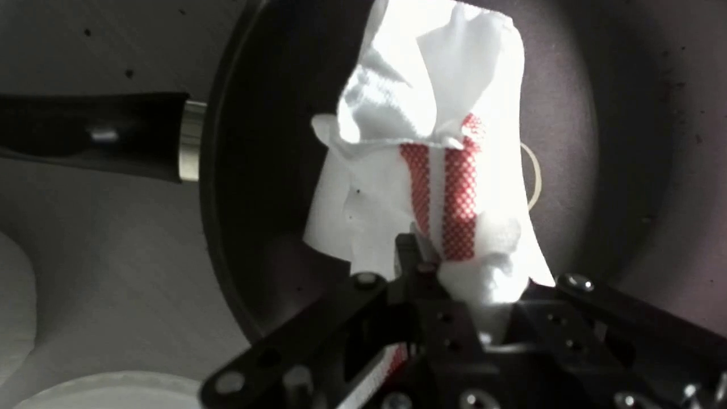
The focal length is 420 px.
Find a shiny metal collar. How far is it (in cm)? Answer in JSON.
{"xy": [190, 141], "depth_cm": 19.2}
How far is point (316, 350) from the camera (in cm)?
9.2
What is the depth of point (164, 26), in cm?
22.3
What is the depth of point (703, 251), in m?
0.27
